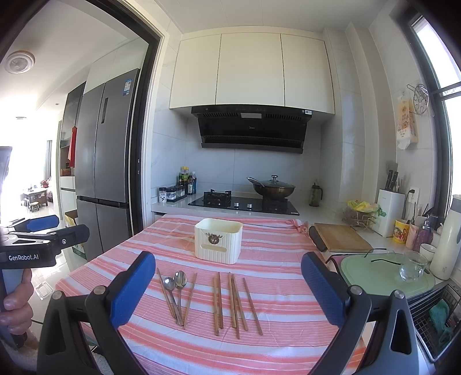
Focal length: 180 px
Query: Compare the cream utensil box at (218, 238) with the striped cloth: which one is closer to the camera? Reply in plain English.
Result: The striped cloth is closer to the camera.
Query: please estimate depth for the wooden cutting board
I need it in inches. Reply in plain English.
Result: Around 25.0 inches.
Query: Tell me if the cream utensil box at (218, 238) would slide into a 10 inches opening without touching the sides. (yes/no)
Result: Yes
